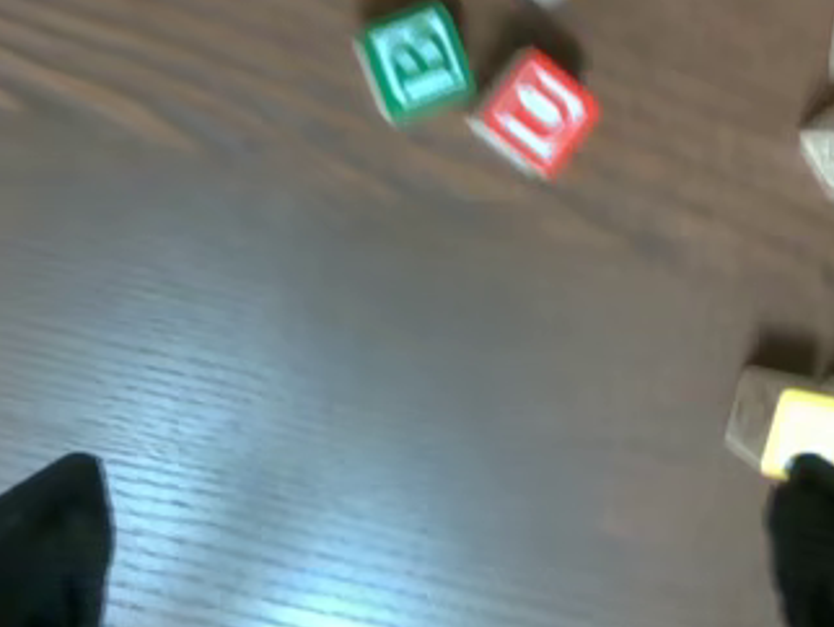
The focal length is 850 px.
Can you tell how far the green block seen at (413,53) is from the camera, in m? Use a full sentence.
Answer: The green block seen at (413,53) lies at roughly 0.273 meters from the camera.
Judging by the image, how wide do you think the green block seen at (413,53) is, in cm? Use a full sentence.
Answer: A grasp on the green block seen at (413,53) requires a jaw opening of about 3.3 centimeters.
